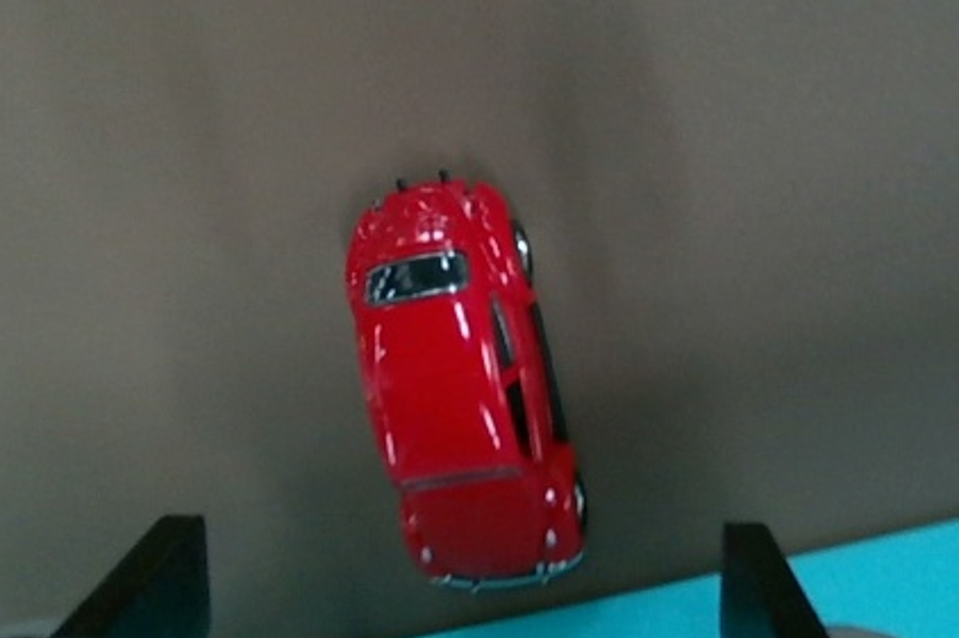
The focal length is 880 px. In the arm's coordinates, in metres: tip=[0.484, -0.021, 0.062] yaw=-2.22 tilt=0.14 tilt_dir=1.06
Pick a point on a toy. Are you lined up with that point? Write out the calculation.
Toy: pixel (462, 393)
Going straight down, the gripper lands at: (502, 466)
Offset right in the image ≈ -0.009 m
Offset up in the image ≈ 0.017 m
Image right, in the arm's axes = (cos(yaw), sin(yaw)) = (cos(-2.22), sin(-2.22)) = (-0.605, -0.797)
Image up, in the arm's axes = (-sin(yaw), cos(yaw)) = (0.797, -0.605)
Move = offset right * image right + offset up * image up = -0.009 * (-0.605, -0.797) + 0.017 * (0.797, -0.605) = (0.019, -0.003) m
New position = tip + move = (0.484, -0.021) + (0.019, -0.003) = (0.503, -0.024) m
Length of the move = sqrt(0.019^2 + (-0.003)^2) = 0.019 m
Lined up (within 0.02 m)? 0.019 < 0.02, so yes
